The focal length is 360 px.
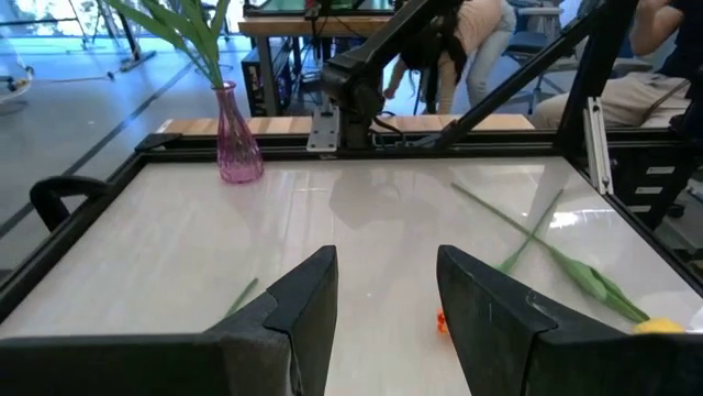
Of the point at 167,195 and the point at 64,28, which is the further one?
the point at 64,28

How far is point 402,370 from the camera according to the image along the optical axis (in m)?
0.314

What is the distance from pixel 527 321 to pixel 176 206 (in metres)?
0.528

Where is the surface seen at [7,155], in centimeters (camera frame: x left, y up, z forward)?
(238.0, 31.4, 241.1)

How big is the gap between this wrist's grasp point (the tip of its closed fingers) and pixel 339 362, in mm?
245

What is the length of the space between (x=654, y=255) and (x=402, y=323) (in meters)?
0.324

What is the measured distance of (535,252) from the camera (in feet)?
1.409

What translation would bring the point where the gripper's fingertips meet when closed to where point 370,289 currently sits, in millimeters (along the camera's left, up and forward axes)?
(-7, -76, 277)

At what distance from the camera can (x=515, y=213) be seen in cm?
48.9

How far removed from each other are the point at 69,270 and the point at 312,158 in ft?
1.181

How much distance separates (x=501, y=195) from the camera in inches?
20.60

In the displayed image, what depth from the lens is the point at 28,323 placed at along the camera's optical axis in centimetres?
35.0

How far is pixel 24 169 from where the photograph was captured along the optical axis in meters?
2.268

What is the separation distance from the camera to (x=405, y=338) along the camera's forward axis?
0.338 metres

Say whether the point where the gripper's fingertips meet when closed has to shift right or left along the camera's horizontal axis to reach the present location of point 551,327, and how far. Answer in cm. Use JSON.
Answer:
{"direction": "right", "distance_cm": 2.3}

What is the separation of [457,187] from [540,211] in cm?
11.9

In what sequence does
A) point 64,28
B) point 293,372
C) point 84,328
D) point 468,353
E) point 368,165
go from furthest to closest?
point 64,28, point 368,165, point 84,328, point 468,353, point 293,372

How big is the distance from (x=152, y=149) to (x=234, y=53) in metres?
3.574

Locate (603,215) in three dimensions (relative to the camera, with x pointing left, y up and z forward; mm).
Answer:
(-342, -18, 485)

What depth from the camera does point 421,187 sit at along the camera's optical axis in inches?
21.30

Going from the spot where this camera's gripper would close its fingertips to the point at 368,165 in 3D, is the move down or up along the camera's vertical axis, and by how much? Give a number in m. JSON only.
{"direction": "up", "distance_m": 0.079}

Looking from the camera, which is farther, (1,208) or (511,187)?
(1,208)

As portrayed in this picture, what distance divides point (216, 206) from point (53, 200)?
0.224m

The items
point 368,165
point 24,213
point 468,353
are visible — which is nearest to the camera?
point 468,353

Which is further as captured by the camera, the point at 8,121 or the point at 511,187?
the point at 8,121

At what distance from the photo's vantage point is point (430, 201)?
0.512m

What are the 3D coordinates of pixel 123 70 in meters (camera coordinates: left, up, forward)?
(2.507, 1.414, 3.815)
